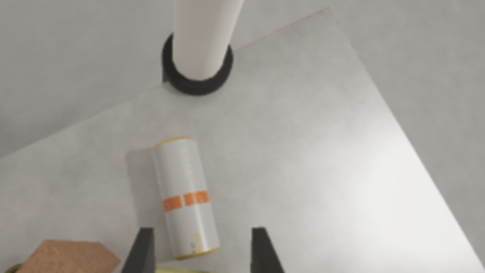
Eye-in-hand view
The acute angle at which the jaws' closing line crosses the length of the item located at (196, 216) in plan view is 77 degrees.
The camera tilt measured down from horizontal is 73 degrees.
